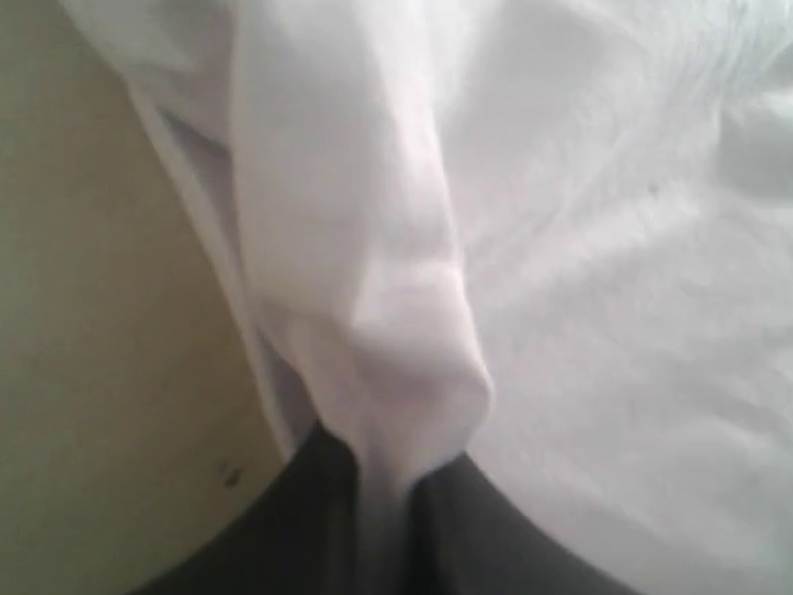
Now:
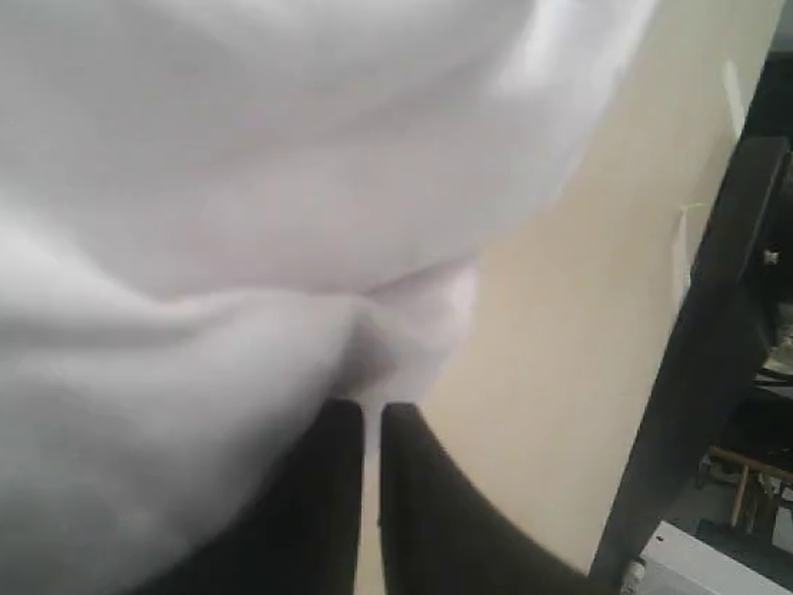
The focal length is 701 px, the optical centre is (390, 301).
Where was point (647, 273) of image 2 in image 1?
out of view
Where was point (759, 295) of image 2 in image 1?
out of view
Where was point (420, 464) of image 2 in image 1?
on the gripper
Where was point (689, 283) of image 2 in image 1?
out of view
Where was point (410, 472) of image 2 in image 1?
on the gripper
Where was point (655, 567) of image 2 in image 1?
out of view
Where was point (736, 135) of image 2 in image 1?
out of view
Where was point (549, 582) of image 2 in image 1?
on the gripper
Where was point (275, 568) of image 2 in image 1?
on the gripper
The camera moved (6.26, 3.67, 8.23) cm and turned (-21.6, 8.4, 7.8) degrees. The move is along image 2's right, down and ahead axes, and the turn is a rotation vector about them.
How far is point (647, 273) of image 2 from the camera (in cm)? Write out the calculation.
In image 1: out of view, so can't triangulate
Depth by eye ≈ 34.2 cm
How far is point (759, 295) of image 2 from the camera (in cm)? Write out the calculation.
In image 1: out of view, so can't triangulate
Depth by eye ≈ 40.2 cm
